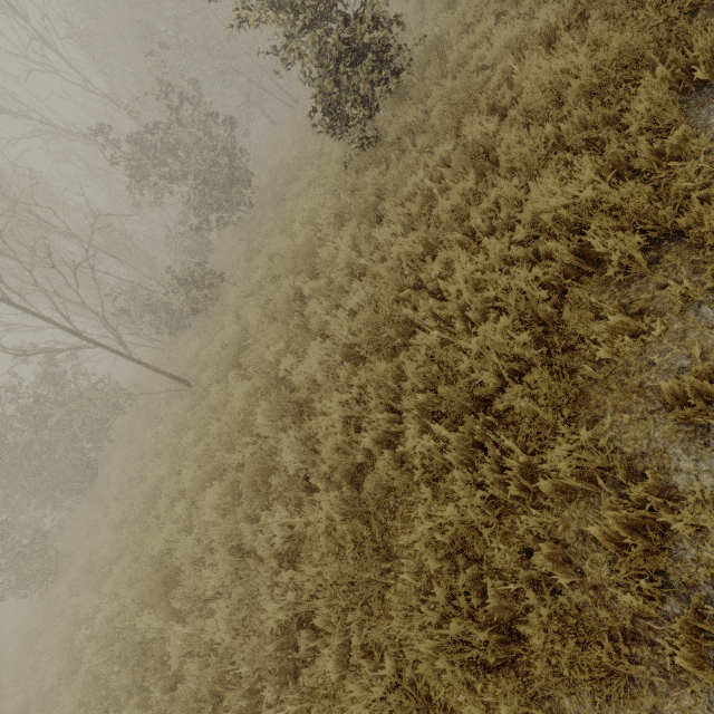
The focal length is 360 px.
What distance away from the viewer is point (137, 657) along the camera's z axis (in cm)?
594

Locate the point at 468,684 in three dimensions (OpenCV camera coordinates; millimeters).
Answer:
(830, 2449, 2670)

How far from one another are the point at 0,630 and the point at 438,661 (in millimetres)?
24567

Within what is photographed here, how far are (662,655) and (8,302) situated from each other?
436 inches

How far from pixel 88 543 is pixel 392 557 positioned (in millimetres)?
12298

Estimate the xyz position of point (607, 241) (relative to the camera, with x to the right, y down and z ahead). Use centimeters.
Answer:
(200, -92, 285)

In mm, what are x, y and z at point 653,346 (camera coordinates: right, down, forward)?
(2180, -78, 2627)

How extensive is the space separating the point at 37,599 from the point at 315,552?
17.0m

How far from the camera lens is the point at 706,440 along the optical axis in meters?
2.17

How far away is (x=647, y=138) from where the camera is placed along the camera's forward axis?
10.6 ft

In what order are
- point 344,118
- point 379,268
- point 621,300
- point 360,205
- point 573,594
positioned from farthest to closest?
point 344,118 → point 360,205 → point 379,268 → point 621,300 → point 573,594

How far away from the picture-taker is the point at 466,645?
2645mm

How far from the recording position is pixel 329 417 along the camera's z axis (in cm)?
482

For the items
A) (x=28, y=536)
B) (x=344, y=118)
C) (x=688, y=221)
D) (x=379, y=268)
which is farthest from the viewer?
(x=28, y=536)

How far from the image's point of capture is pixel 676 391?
225 centimetres

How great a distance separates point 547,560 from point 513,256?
9.30 feet

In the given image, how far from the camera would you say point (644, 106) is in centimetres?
301

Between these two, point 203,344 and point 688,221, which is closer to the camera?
point 688,221

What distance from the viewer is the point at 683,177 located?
8.66 ft

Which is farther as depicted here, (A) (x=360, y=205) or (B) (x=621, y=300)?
(A) (x=360, y=205)

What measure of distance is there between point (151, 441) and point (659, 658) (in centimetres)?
1333

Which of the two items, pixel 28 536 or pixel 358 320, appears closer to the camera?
pixel 358 320

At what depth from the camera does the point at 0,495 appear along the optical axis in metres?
12.8
